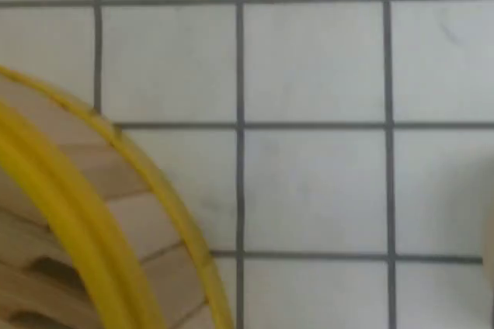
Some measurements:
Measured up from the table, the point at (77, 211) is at 0.061 m.
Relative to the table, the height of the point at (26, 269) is 0.040 m.
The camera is 0.223 m above the table.
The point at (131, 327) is 0.066 m above the table.
